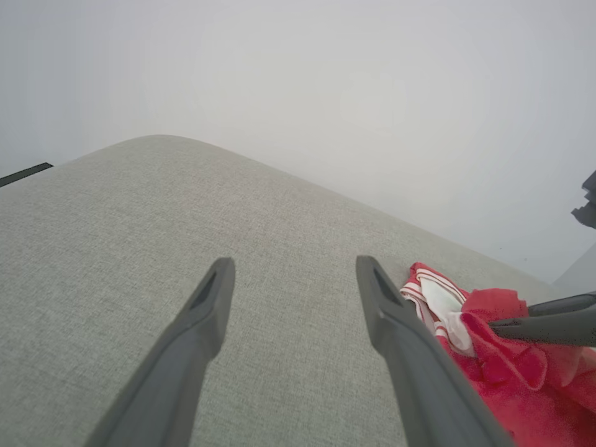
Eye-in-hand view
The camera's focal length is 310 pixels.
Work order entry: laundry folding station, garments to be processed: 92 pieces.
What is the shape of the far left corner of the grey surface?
The far left corner of the grey surface is rounded.
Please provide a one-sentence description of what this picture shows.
The picture shows a grey surface in front of a pale wall, with two open gripper fingers in the foreground and a piece of red and white fabric at the right beside another dark gripper.
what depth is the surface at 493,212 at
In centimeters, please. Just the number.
64
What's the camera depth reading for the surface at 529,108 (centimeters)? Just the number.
52
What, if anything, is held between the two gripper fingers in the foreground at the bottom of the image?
Nothing is held between the two foreground fingers.
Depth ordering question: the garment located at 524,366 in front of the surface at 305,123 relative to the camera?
Yes.
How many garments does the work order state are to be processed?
92 pieces
